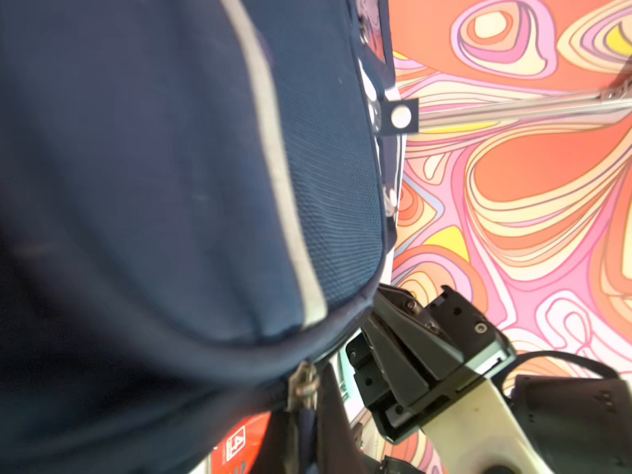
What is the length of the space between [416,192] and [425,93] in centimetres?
25.1

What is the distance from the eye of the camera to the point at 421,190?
32.32 inches

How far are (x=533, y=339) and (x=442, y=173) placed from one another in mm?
439

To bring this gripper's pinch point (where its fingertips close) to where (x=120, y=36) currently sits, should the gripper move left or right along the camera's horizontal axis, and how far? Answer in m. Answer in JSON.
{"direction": "left", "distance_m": 0.027}

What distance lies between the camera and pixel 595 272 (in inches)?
24.76

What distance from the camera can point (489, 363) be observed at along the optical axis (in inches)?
6.88

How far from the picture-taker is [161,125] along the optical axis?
47 millimetres

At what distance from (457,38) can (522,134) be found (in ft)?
1.05

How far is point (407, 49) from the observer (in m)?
0.60

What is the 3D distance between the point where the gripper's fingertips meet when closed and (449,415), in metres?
0.13

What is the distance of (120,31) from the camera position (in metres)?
0.04

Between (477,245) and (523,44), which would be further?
(477,245)

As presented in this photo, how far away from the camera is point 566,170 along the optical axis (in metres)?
0.68

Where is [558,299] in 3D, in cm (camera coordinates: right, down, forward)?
(54.0, 13.1, 64.8)

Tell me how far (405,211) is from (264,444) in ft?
2.71

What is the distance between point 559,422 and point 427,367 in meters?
0.09

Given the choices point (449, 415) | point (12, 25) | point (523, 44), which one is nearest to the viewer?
point (12, 25)

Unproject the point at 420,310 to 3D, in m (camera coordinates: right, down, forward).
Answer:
(0.072, 0.048, 0.195)

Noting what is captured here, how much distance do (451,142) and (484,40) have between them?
0.27m

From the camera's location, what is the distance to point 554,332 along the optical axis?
2.105 ft

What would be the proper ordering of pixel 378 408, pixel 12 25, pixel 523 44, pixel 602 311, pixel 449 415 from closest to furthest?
1. pixel 12 25
2. pixel 449 415
3. pixel 378 408
4. pixel 523 44
5. pixel 602 311

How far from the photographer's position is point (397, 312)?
181 mm

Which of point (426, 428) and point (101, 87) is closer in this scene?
point (101, 87)

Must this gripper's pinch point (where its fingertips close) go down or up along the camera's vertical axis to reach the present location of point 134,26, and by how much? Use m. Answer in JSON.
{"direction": "up", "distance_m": 0.086}

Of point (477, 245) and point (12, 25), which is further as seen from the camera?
point (477, 245)

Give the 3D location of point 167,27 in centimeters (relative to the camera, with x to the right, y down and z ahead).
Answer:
(-2.9, -3.8, 4.8)

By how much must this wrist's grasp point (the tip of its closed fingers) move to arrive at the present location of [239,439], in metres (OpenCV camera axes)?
(-0.061, 0.121, 0.140)
